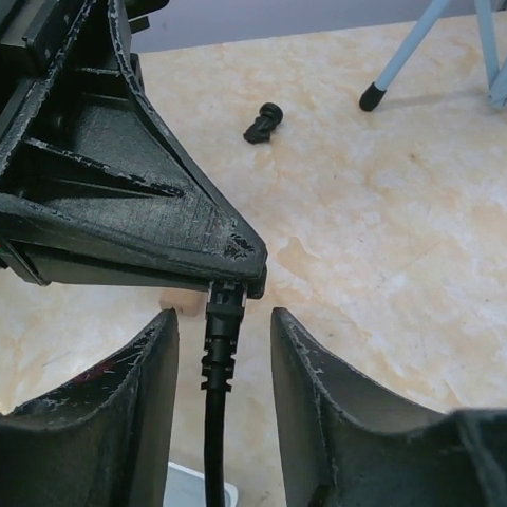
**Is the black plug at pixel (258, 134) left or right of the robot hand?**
Right

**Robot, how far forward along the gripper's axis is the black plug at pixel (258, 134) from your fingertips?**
~28.6 centimeters

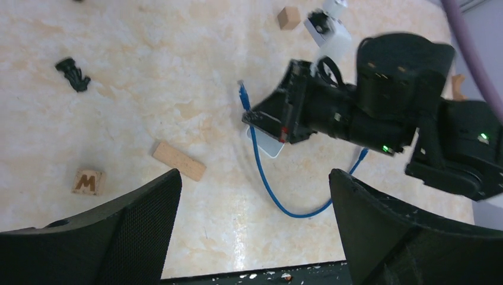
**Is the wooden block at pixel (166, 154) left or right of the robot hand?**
Left

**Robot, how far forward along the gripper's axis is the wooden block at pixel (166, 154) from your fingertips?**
~13.8 centimeters

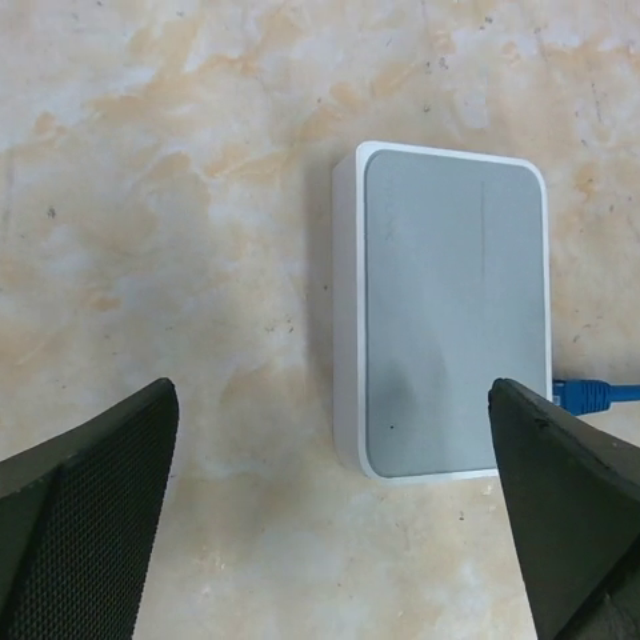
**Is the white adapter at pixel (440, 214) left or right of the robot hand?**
Right

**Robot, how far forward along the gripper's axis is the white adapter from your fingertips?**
~6.0 centimeters

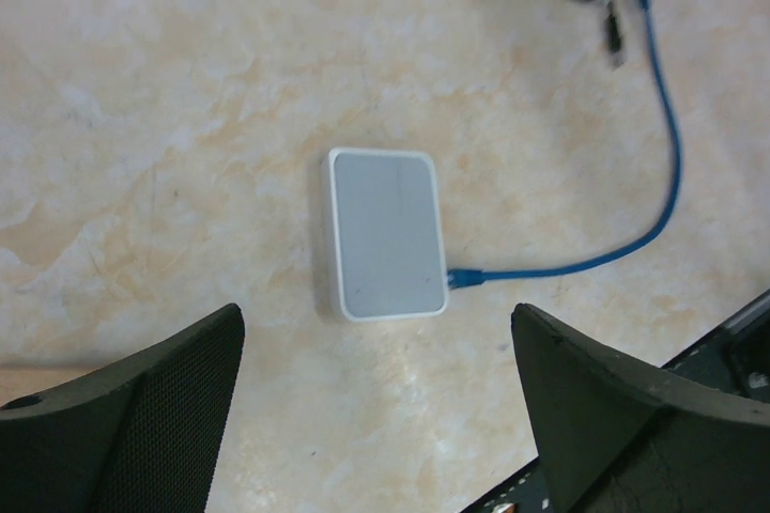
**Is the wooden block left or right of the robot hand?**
Left

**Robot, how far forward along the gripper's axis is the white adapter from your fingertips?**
~10.4 centimeters

